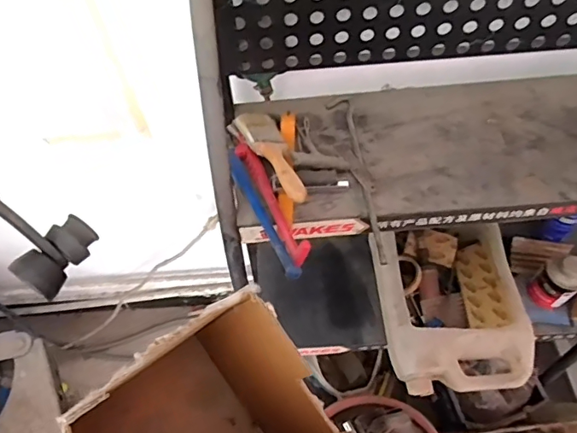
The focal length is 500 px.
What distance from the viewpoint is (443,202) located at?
0.647 m

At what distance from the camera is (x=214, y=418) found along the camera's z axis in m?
0.577

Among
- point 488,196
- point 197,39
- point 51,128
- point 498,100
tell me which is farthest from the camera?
point 51,128

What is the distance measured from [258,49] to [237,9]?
6.2cm

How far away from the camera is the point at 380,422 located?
0.930 m

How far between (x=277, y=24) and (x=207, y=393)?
0.447 metres

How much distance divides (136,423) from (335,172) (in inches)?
14.81

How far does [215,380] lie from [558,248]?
0.691 m

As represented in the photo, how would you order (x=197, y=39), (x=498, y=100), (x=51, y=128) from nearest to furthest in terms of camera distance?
(x=197, y=39) → (x=498, y=100) → (x=51, y=128)

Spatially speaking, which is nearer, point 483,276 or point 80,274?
point 483,276

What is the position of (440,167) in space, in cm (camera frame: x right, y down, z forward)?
(19.7, -6.3, 66.5)

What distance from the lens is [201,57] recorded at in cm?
55.7

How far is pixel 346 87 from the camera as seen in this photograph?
896mm

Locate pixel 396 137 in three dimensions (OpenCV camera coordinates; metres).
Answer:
(0.147, -0.108, 0.698)

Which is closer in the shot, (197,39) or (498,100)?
(197,39)

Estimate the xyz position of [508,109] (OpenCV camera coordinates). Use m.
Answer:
(0.304, -0.147, 0.716)

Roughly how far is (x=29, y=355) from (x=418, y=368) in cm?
83.5

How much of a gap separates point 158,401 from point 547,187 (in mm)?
538

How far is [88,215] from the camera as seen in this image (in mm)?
1251

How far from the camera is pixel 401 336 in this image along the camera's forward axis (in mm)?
802

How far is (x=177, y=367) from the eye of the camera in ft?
1.867

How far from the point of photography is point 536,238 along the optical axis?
36.84 inches

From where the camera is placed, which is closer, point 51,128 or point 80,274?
point 51,128
